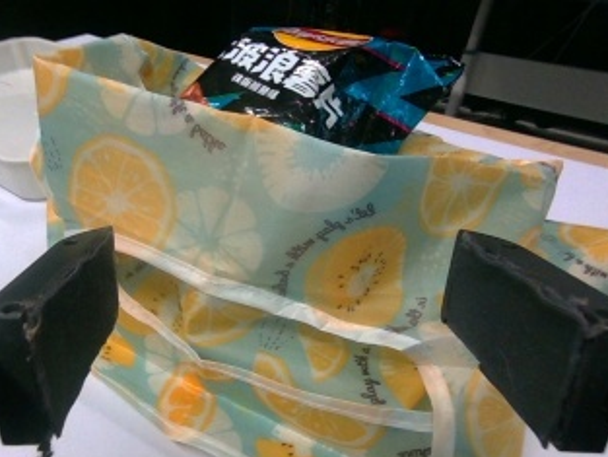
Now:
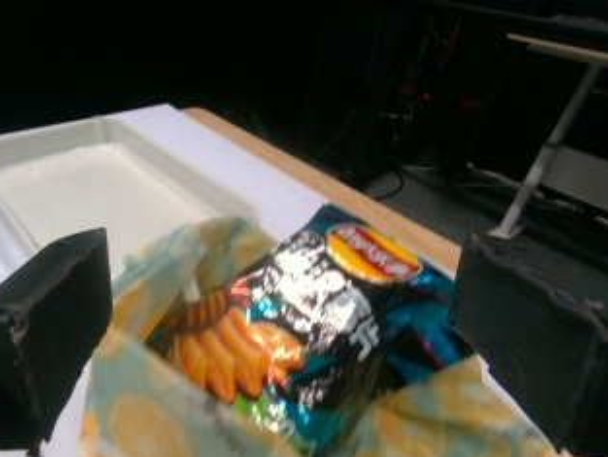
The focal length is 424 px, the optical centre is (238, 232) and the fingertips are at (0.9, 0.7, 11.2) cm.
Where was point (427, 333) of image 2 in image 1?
[388, 106]
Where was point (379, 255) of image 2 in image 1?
[329, 38]
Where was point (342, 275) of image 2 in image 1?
[295, 52]
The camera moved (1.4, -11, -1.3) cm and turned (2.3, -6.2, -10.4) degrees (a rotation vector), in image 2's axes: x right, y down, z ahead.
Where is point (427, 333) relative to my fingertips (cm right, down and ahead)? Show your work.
Same point in image 1: (388, 106)
Lens distortion: small
Corrected for the turn = (388, 106) rotated by (-2.3, 6.2, 10.4) degrees = (460, 153)
Parallax in y = 153 - 333 = -180 px
Pixels from centre = 153 - 232 = -79 px
Depth = (focal length * move down - pixels from centre * move ahead) / parallax = (424 * (-11) - (-79) * (-1.3)) / (-180) = (-4664 - 102.7) / (-180) = -4766.7 / (-180) = 26.5 cm
Right of the camera = (x - centre x) * depth / focal length = (427 - 238) * 26.5 / 424 = 11.8 cm
Down from the camera = (y - centre y) * depth / focal length = (333 - 232) * 26.5 / 424 = 6.3 cm
Offset = (right, down, depth) - fingertips = (11.8, 6.3, 26.5) - (0.9, 0.7, 11.2) = (10.9, 5.6, 15.3) cm
Would the fingertips close on that exact spot? no
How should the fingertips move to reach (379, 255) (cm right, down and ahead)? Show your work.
Same point in image 1: (329, 38)
Lens distortion: small
Corrected for the turn = (329, 38) rotated by (-2.3, 6.2, 10.4) degrees = (409, 76)
Parallax in y = 76 - 255 = -179 px
Pixels from centre = 76 - 232 = -156 px
Depth = (focal length * move down - pixels from centre * move ahead) / parallax = (424 * (-11) - (-156) * (-1.3)) / (-179) = (-4664 - 202.8) / (-179) = -4866.8 / (-179) = 27.2 cm
Right of the camera = (x - centre x) * depth / focal length = (379 - 238) * 27.2 / 424 = 9.0 cm
Down from the camera = (y - centre y) * depth / focal length = (255 - 232) * 27.2 / 424 = 1.5 cm
Offset = (right, down, depth) - fingertips = (9.0, 1.5, 27.2) - (0.9, 0.7, 11.2) = (8.1, 0.8, 16.0) cm
Would the fingertips close on that exact spot? no
